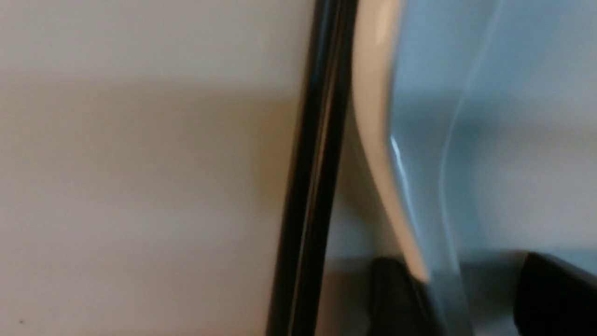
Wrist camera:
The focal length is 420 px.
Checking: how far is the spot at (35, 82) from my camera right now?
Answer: Around 11.0 centimetres.
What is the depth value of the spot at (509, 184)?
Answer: Its depth is about 11.9 centimetres.
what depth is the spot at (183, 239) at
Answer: Its depth is about 12.1 centimetres.
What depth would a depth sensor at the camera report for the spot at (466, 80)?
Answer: It's roughly 11.2 centimetres from the lens.
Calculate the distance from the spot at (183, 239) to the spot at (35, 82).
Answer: Around 5.6 centimetres, point to point.
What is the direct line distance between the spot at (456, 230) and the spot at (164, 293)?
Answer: 8.7 centimetres or so.
